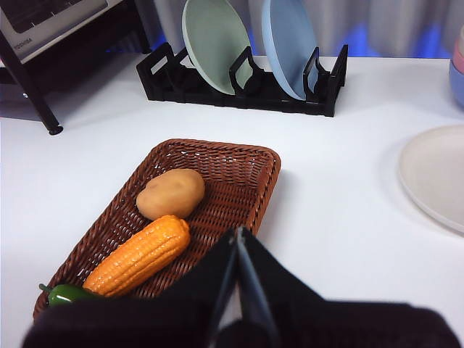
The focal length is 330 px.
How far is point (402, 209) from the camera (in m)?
0.423
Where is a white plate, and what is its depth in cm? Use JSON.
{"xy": [435, 175], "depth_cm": 44.9}
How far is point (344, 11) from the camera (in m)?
0.690
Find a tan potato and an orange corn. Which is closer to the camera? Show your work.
Tan potato: at (172, 193), depth ≈ 40.1 cm
Orange corn: at (138, 255), depth ≈ 35.9 cm
Compare the depths: 35.9 < 40.1
Closer to the camera: orange corn
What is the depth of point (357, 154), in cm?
50.9
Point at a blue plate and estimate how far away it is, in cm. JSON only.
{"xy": [290, 43], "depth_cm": 59.4}
